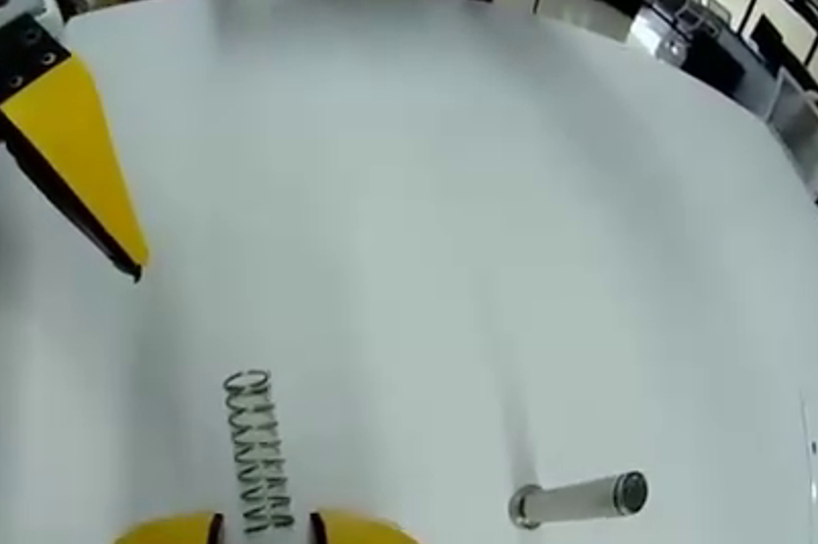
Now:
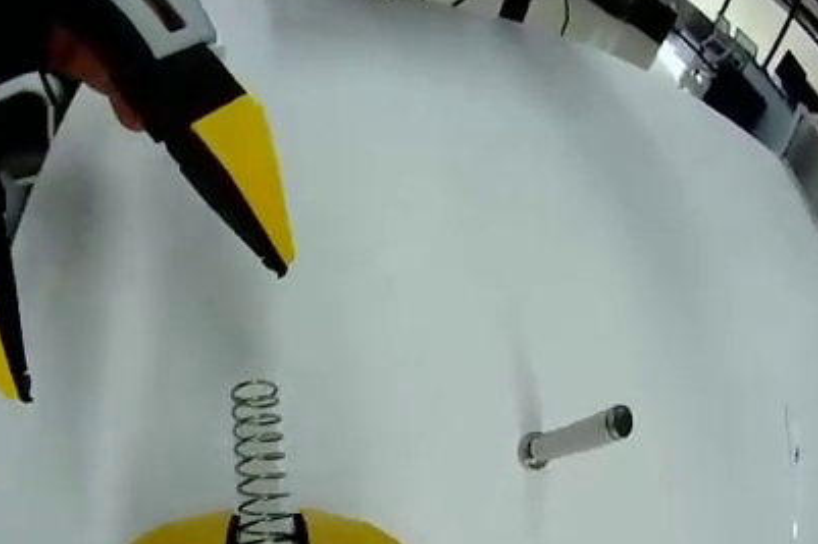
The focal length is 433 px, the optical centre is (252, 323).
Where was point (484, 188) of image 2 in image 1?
[458, 184]
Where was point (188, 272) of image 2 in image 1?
[116, 310]
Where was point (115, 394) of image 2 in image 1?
[42, 454]
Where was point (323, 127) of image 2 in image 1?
[269, 129]
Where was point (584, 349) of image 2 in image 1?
[584, 364]
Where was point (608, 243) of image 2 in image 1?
[604, 236]
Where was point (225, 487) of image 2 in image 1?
out of view
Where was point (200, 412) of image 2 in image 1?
[132, 474]
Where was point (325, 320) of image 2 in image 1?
[272, 359]
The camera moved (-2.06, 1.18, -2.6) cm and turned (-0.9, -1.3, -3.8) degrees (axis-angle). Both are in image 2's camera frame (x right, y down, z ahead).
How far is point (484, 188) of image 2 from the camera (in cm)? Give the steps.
Same point in image 1: (458, 184)
Lens distortion: too large to triangulate
Depth by eye ≈ 20.8 cm
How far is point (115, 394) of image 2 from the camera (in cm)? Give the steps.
Same point in image 1: (42, 454)
Lens distortion: too large to triangulate
Depth by eye ≈ 16.8 cm
